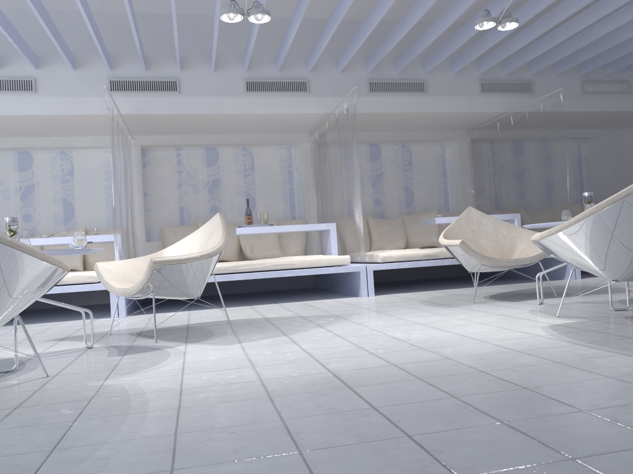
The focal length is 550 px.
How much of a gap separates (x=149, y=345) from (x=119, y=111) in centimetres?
326

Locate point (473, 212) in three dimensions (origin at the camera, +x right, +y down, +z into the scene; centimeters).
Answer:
(135, -21, 469)

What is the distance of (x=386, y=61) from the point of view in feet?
20.7

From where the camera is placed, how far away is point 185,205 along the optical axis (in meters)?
6.94

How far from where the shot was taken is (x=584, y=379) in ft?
5.51

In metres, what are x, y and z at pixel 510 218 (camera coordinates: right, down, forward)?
(2.24, -0.22, 6.34)

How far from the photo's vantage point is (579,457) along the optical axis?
1.09m

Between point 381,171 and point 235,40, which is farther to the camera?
point 381,171

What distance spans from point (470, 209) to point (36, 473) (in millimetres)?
4077

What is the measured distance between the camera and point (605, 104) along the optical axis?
6.94 m

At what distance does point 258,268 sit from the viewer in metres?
4.91

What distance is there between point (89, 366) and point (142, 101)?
3930mm

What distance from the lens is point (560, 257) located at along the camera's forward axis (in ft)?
9.44

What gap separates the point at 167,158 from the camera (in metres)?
6.91

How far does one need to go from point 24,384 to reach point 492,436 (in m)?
1.78

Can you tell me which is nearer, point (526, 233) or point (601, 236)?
point (601, 236)

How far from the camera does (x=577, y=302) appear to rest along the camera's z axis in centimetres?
367

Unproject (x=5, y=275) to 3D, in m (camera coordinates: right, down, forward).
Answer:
(-1.04, 0.13, 1.83)

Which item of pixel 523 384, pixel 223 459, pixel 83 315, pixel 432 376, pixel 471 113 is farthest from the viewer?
pixel 471 113

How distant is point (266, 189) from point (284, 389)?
5520 mm

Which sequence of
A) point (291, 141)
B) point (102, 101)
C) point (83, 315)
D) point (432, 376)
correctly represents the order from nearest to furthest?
point (432, 376), point (83, 315), point (102, 101), point (291, 141)

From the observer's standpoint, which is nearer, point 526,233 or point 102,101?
point 526,233

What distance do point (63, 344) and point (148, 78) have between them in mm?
3410
